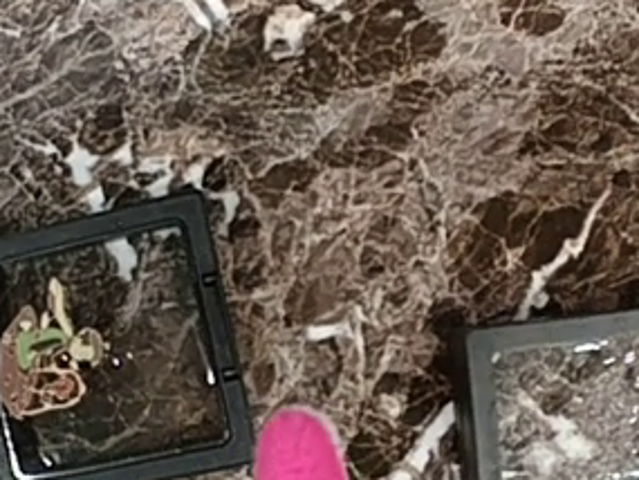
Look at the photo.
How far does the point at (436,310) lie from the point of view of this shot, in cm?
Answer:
19.9 centimetres
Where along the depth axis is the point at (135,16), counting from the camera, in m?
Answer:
0.205 metres
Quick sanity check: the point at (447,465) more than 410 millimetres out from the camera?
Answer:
no
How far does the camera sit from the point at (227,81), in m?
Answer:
0.204 metres
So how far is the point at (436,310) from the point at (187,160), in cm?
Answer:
7.6 centimetres
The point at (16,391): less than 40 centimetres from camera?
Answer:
yes
